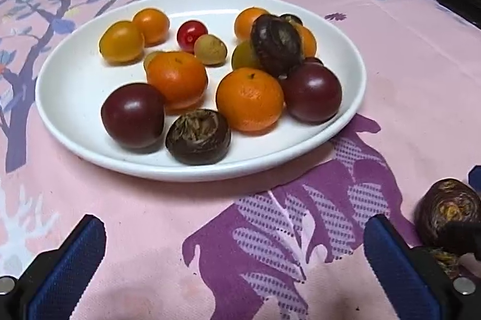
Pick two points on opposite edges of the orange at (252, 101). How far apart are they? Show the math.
Physical size ≈ 4.2 cm
Opposite edges: (230, 73), (271, 126)
Apparent size = √((271 − 230)² + (126 − 73)²) = 67 px
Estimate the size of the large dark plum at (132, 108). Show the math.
Physical size ≈ 3.9 cm
Opposite edges: (132, 83), (132, 148)
Apparent size = 148 − 83 = 65 px
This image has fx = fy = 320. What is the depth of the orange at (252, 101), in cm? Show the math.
Distance from the camera = focal length × physical size ÷ apparent size = 320 × 4.2 ÷ 67 = 20.1 cm
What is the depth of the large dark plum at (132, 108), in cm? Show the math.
Distance from the camera = focal length × physical size ÷ apparent size = 320 × 3.9 ÷ 65 = 19.2 cm
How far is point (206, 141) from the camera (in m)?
0.18
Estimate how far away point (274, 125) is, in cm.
21.6
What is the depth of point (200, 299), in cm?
13.9
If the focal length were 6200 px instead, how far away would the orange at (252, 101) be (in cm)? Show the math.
Distance from the camera = focal length × physical size ÷ apparent size = 6200 × 4.2 ÷ 67 = 388.7 cm
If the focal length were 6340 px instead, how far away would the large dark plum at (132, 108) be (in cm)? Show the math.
Distance from the camera = focal length × physical size ÷ apparent size = 6340 × 3.9 ÷ 65 = 380.4 cm
